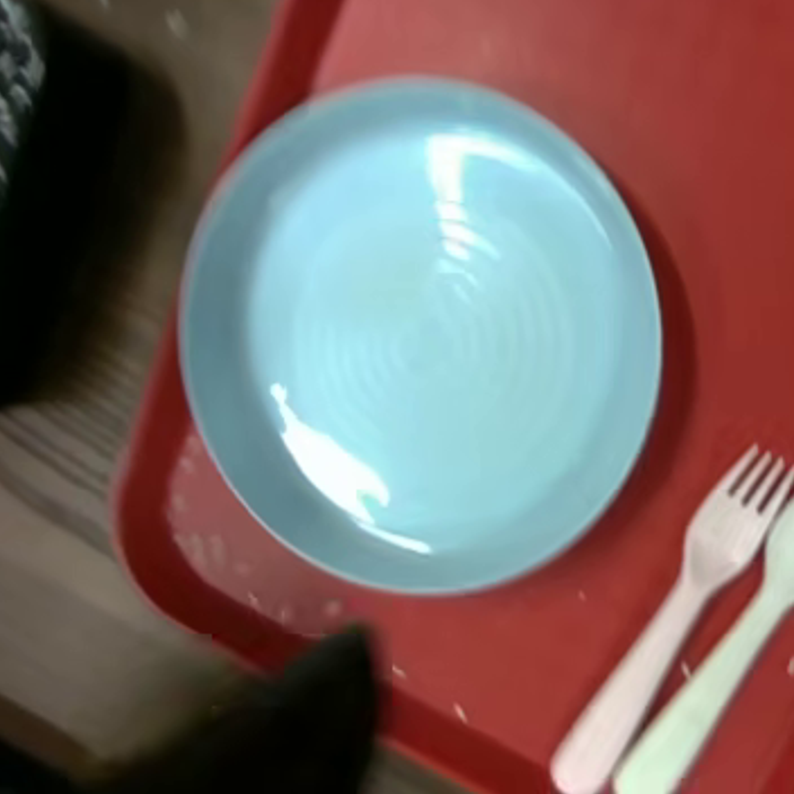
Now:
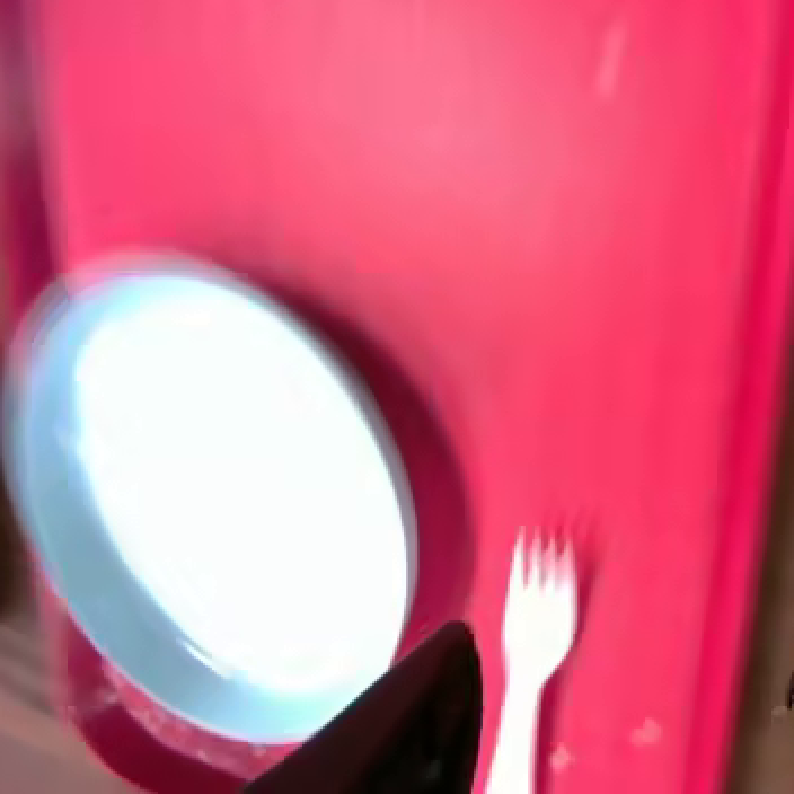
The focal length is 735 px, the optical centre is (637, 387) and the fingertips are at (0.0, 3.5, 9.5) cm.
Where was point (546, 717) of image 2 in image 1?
[708, 629]
